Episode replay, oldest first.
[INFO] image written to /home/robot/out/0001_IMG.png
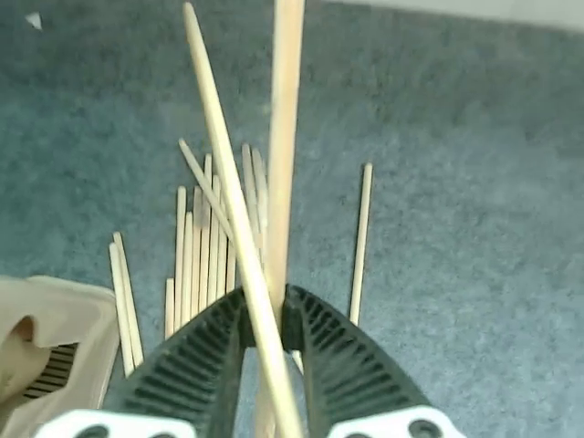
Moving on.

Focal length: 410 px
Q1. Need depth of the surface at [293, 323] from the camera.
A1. 12.0 cm from the camera.

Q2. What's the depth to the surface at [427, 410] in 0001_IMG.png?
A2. Looks like 7.9 cm.

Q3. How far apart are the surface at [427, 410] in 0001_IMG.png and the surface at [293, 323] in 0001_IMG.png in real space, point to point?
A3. Somewhere around 4.9 cm.

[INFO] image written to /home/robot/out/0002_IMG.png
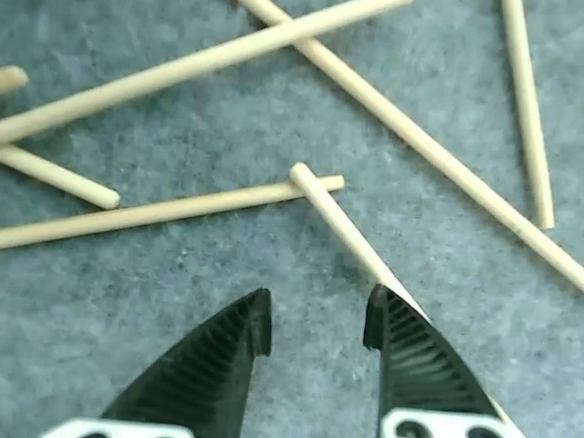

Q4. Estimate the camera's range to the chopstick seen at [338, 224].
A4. I'd say 12.4 cm.

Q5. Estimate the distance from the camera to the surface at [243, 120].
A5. The depth is 12.2 cm.

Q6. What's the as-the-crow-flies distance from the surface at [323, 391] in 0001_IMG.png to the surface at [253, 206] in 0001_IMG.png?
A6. ~21.4 cm

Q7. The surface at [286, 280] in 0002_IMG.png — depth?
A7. 12.8 cm or so.

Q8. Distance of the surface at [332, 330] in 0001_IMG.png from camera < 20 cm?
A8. Yes

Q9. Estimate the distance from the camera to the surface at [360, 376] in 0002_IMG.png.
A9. Estimated at 13.3 cm.

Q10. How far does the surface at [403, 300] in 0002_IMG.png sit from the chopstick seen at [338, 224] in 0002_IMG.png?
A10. The distance is about 2.9 cm.

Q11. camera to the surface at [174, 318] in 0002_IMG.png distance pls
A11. About 12.4 cm.

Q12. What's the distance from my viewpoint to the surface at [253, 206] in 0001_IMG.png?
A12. 29.2 cm from the camera.

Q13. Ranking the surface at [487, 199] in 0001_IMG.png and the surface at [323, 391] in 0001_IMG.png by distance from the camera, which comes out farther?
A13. The surface at [487, 199] in 0001_IMG.png lies farther out.

